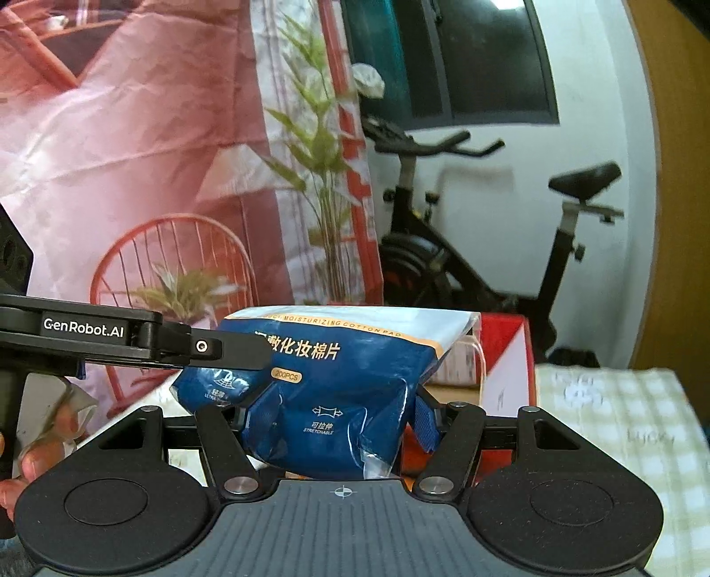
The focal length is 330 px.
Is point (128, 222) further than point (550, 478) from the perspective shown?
Yes

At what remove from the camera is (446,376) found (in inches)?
18.74

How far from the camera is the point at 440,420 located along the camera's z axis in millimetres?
95

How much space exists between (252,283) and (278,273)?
0.084 metres

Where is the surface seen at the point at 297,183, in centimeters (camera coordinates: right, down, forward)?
(-11.3, -35.0, 86.1)

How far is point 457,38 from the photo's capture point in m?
1.039

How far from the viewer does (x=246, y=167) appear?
73.1 centimetres

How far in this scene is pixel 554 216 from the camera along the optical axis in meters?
1.019

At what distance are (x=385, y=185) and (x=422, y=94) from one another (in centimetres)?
59.4

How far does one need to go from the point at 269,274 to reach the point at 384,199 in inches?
22.56

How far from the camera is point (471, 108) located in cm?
116.3

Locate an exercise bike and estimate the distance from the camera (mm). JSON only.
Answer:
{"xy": [459, 260], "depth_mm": 1087}

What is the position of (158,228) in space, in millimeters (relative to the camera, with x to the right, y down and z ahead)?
(-378, -173, 606)

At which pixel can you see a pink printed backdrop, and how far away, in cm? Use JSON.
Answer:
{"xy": [133, 156], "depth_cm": 52.4}

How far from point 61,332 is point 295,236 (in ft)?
2.735

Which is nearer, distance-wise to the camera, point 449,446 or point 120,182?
point 449,446

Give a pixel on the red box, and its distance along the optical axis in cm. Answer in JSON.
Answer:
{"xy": [506, 337], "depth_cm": 41.4}

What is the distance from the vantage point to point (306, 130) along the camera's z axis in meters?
0.837

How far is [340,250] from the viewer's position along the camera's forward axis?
102.7 cm

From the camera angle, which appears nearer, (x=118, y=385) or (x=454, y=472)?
(x=454, y=472)
